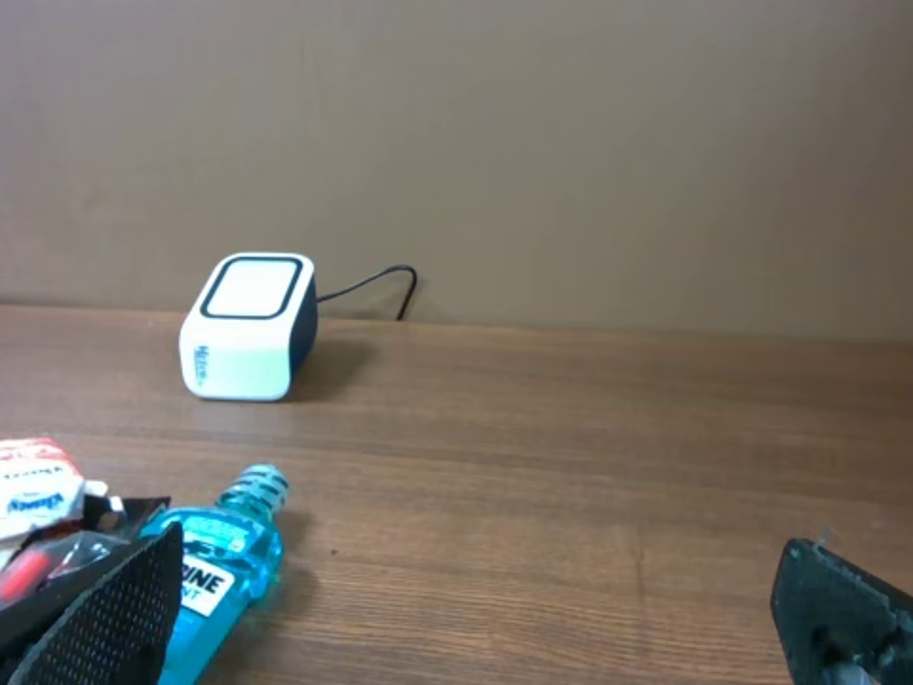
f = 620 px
Input: The gripper is over the packet seen at column 16, row 478 and must go to the blue mouthwash bottle seen at column 231, row 535. Which way across the image should it move, left or right?
Output: right
Input: If the packet seen at column 16, row 478 and the blue mouthwash bottle seen at column 231, row 535 swapped places, would the packet seen at column 16, row 478 end up farther left in the picture?
Output: no
